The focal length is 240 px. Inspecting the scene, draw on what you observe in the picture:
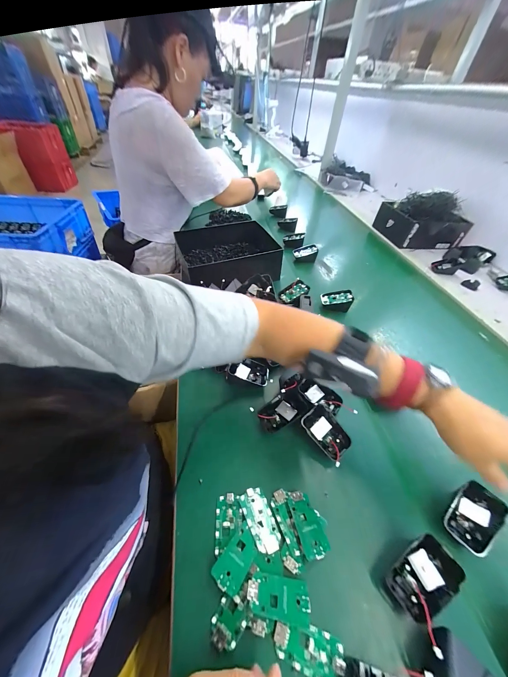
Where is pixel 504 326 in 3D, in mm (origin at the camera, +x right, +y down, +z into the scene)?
(600, -28, 572)

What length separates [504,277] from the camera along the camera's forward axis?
2.253 feet

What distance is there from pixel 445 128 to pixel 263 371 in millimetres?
1417

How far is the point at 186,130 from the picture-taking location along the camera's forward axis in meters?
0.655

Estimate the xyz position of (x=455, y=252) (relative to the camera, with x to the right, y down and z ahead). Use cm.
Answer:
(66.4, -28.5, 78.8)

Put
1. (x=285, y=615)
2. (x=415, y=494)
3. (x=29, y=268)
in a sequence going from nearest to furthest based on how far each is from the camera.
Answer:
(x=29, y=268)
(x=285, y=615)
(x=415, y=494)

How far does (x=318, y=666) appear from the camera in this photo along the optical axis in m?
0.216

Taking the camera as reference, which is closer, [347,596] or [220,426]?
[347,596]

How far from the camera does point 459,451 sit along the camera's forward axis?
23.6 centimetres

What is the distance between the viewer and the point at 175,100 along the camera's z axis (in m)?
0.804

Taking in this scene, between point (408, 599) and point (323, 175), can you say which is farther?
point (323, 175)

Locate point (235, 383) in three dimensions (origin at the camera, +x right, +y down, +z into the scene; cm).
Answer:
(-3.2, 7.8, 41.9)

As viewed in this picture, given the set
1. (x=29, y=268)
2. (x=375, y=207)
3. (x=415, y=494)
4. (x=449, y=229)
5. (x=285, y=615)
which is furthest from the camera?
(x=375, y=207)

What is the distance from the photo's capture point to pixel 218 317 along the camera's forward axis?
230 mm

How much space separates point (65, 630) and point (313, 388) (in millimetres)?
335

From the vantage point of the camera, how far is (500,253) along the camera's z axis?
2.492ft

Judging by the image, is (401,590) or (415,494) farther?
(415,494)

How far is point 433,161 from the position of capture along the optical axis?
1117 mm

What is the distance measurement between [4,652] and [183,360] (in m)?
0.187

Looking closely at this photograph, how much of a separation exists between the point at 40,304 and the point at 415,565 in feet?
1.326

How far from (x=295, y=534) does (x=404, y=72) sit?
1841 millimetres

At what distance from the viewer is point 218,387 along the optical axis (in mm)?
417

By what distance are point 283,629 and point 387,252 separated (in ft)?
3.275
